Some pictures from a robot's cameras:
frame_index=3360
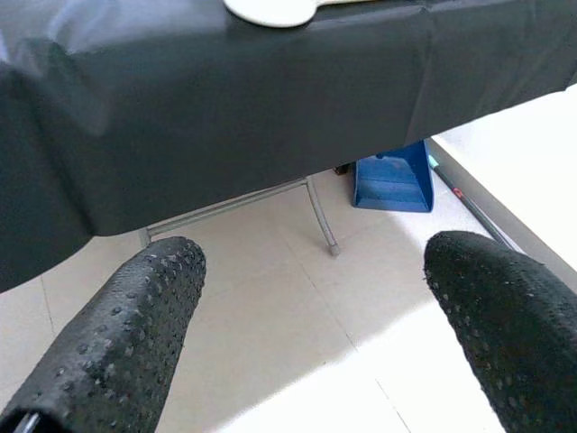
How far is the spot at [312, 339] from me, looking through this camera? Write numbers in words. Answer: Eighty-three centimetres
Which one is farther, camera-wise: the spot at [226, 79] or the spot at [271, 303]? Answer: The spot at [271, 303]
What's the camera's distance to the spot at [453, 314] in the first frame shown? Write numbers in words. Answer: Nine centimetres
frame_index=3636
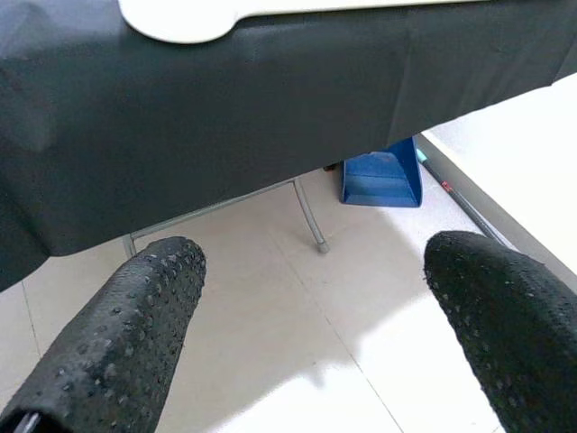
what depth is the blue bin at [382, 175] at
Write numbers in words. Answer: One hundred one centimetres
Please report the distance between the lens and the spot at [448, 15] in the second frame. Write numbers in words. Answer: Thirty-one centimetres
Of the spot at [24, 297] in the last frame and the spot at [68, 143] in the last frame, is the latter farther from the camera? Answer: No
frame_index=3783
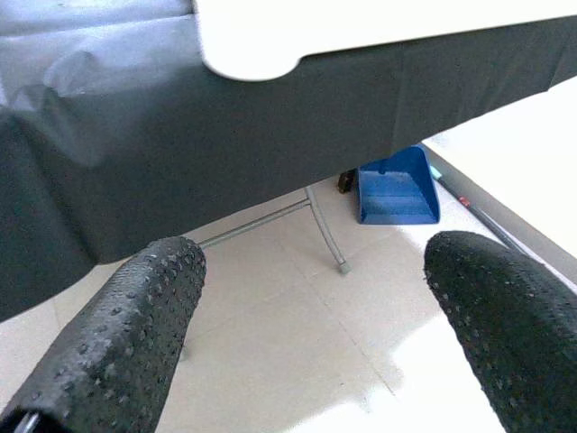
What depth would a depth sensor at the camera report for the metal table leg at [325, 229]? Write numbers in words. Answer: Eighty-five centimetres
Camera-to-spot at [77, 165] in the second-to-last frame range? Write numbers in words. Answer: Twenty-three centimetres
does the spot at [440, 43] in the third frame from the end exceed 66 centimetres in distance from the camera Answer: No
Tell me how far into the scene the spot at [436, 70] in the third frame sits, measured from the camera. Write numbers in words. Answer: Thirty-six centimetres
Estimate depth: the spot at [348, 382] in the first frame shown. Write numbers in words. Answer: Seventy-eight centimetres
